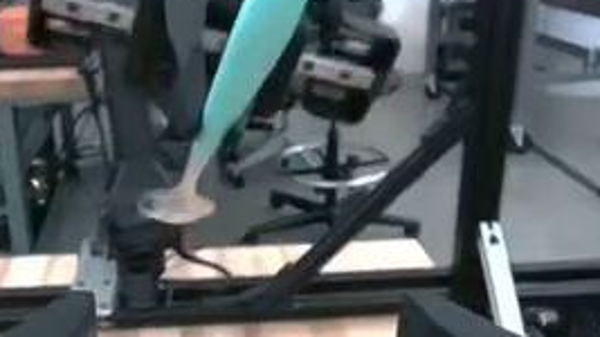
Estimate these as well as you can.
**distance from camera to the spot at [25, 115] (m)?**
2.14 m

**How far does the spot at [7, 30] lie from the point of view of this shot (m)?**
2.13 m

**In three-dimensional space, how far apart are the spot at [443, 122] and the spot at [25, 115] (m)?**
1.69 m

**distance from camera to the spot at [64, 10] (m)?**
0.34 m

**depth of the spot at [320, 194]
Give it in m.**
2.95 m

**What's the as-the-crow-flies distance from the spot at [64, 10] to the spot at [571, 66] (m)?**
4.01 m

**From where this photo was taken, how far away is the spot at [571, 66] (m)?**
4.04 m

